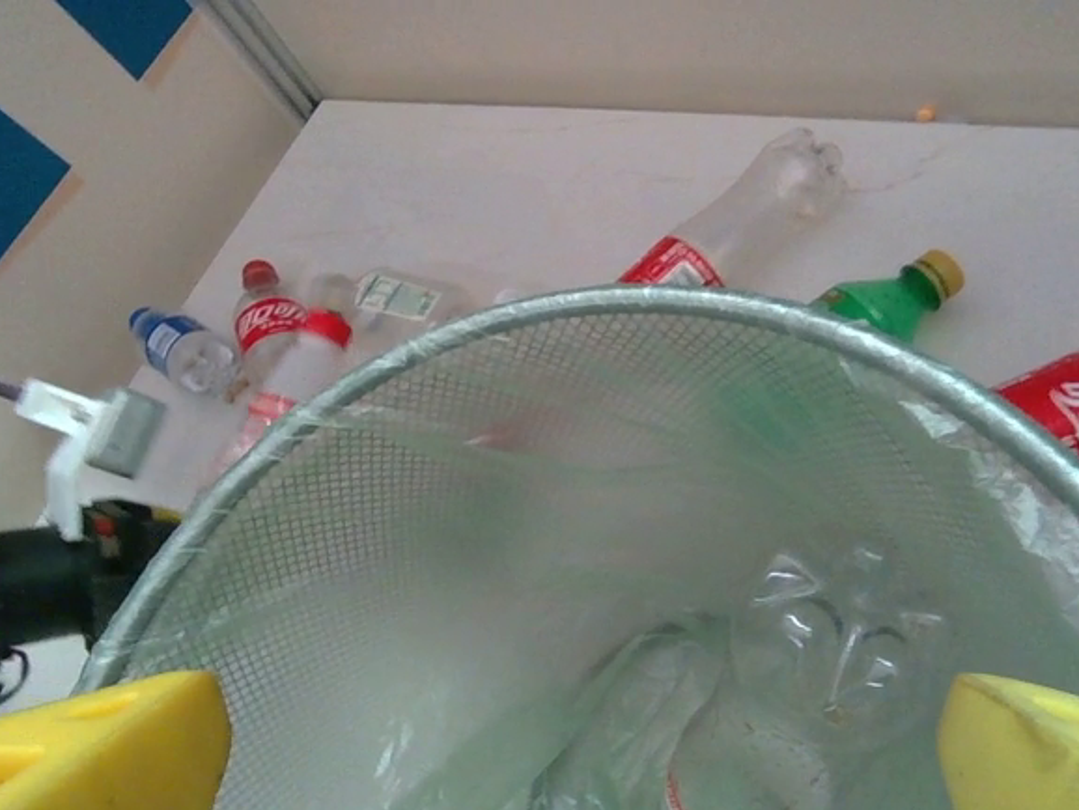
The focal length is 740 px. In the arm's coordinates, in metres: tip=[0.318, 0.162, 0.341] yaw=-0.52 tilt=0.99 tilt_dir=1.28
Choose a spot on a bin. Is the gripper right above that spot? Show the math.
Bin: at (566, 471)
Spot straight below the gripper: (798, 800)
Offset right in the picture: about -0.048 m
Offset up in the picture: about 0.097 m
Picture right, in the arm's axes = (cos(yaw), sin(yaw)) = (cos(-0.52), sin(-0.52)) = (0.868, -0.497)
Picture up, in the arm's axes = (-sin(yaw), cos(yaw)) = (0.497, 0.868)
Move = offset right * picture right + offset up * picture up = -0.048 * (0.868, -0.497) + 0.097 * (0.497, 0.868) = (0.007, 0.108) m
New position = tip + move = (0.318, 0.162) + (0.007, 0.108) = (0.325, 0.270) m
Length of the move = sqrt(0.007^2 + 0.108^2) = 0.108 m
Lined up (within 0.02 m)? 0.108 >= 0.02, so no
